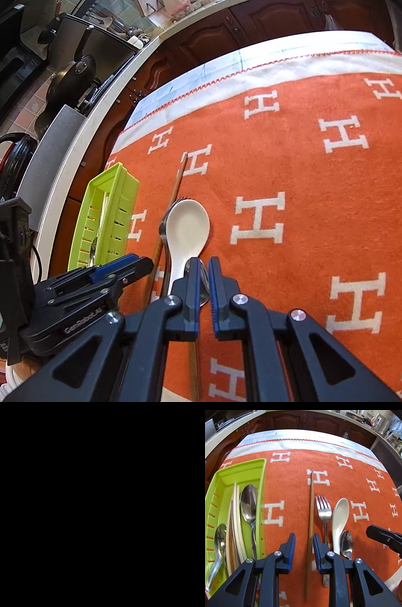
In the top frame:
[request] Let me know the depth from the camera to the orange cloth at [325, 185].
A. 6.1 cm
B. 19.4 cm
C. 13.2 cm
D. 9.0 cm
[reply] C
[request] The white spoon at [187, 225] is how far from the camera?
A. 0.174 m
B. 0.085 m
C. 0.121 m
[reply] A
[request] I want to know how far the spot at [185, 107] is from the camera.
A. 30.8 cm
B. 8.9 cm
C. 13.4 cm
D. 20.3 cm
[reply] A
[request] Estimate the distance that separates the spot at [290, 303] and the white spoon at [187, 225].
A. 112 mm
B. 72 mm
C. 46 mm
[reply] A
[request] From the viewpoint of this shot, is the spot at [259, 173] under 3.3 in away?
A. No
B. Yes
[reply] A
